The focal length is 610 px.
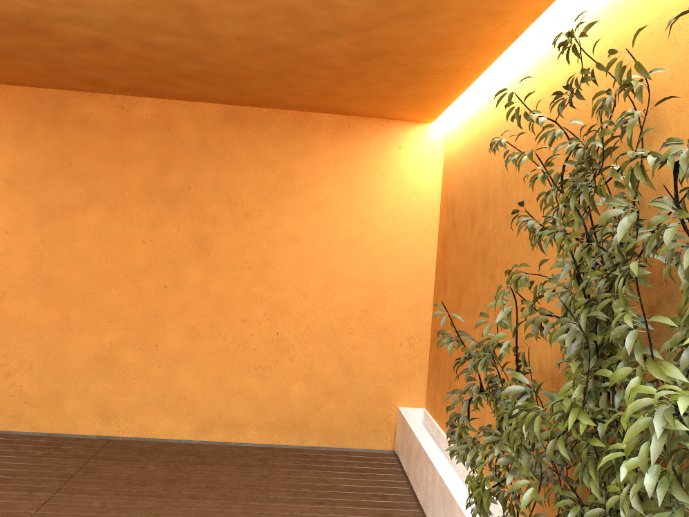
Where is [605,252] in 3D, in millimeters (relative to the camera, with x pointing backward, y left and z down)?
(-2002, -852, -19)

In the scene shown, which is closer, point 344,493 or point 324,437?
point 344,493

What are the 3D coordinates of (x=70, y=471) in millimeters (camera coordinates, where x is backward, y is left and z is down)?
(-4508, 2018, 1563)

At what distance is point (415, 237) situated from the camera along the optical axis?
18.3 ft

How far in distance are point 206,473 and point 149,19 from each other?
10.5 feet

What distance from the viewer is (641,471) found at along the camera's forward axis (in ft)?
4.25

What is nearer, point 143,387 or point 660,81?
point 660,81

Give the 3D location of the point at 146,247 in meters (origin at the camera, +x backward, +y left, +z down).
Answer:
(-5.42, 1.74, -0.09)

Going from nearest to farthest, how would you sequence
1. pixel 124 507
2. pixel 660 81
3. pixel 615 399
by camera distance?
pixel 615 399 < pixel 660 81 < pixel 124 507

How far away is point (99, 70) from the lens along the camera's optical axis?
183 inches

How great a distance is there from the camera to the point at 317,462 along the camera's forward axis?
5.09m

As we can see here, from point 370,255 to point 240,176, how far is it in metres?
1.36

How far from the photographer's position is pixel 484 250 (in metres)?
4.12

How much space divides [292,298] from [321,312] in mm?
281

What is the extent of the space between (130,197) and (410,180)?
2.49 meters

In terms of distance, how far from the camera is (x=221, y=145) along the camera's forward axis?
5.45m

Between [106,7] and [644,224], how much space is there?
2931 mm

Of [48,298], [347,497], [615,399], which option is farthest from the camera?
[48,298]

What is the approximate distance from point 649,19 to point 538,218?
46.0 inches

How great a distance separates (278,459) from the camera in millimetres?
5072

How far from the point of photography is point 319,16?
3.27m

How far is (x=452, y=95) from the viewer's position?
460cm
